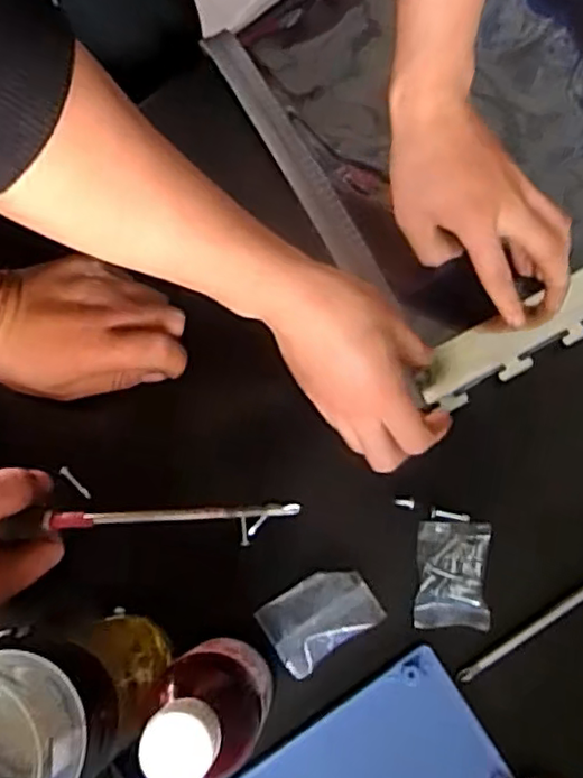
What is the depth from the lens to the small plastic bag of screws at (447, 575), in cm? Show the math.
Edge pixels: (450, 519), (450, 628)
Real size parallel to the image plane ≈ 6.6 cm
Size in pixels = 628 - 519 = 109 px
Focal length ≈ 700 px
Depth = focal length × real size / size in pixels = 700 × 6.6 / 109 = 42.4 cm
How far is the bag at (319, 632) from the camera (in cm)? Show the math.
Edge pixels: (273, 650), (368, 586)
Real size parallel to the image plane ≈ 6.9 cm
Size in pixels = √((368 - 273)² + (650 - 586)²) = 115 px
Depth = focal length × real size / size in pixels = 700 × 6.9 / 115 = 42.0 cm
